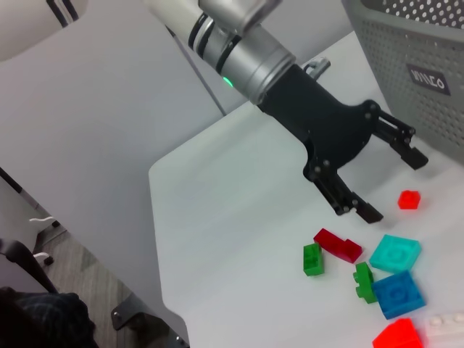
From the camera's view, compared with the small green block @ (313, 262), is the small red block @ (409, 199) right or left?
right

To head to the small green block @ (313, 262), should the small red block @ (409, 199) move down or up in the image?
down

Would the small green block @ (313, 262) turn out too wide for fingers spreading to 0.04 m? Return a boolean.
false

